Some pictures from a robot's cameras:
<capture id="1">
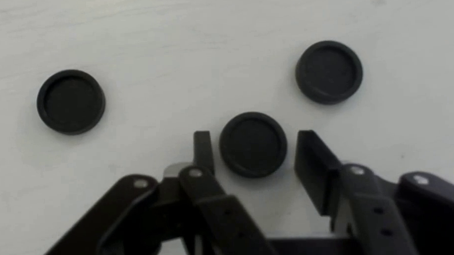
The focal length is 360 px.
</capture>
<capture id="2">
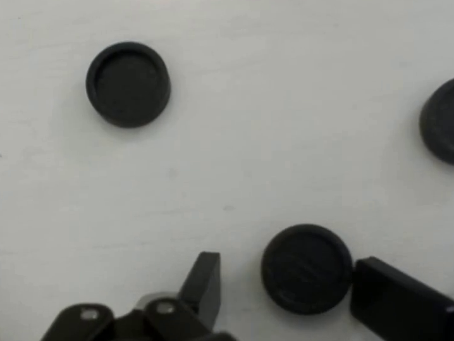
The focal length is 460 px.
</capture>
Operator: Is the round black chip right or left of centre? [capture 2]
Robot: left
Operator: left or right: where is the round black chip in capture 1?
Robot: right
